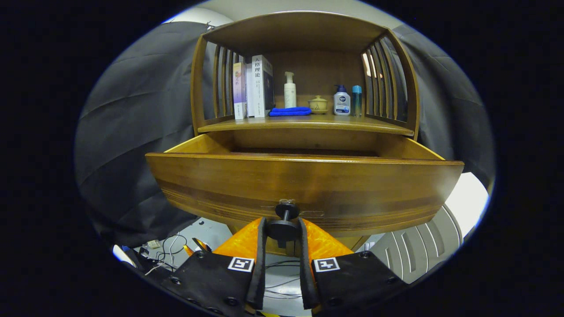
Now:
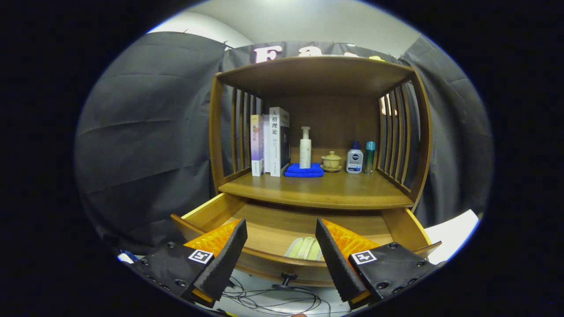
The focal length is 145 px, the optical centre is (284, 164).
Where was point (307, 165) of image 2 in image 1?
[293, 105]
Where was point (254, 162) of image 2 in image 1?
[237, 104]
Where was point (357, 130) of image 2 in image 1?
[342, 80]
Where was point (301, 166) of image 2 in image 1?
[287, 107]
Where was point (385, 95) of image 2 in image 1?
[366, 50]
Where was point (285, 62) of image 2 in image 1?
[266, 17]
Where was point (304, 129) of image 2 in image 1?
[287, 75]
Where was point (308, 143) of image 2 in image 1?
[292, 87]
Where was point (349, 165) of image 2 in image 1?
[336, 107]
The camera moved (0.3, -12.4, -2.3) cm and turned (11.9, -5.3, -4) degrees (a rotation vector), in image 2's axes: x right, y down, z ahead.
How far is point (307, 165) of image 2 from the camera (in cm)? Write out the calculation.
Same point in image 1: (293, 105)
Lens distortion: too large to triangulate
Depth by eye ≈ 53.5 cm
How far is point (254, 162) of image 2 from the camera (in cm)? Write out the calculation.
Same point in image 1: (237, 104)
Lens distortion: too large to triangulate
Depth by eye ≈ 48.8 cm
